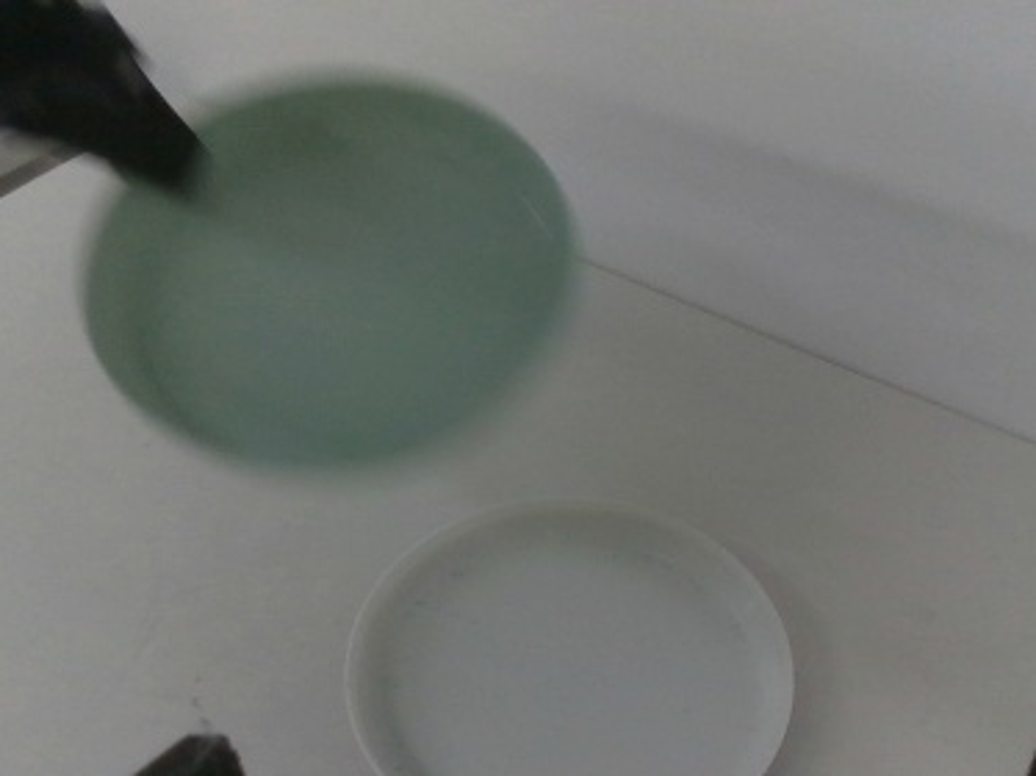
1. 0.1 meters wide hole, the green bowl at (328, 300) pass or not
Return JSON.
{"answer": false}
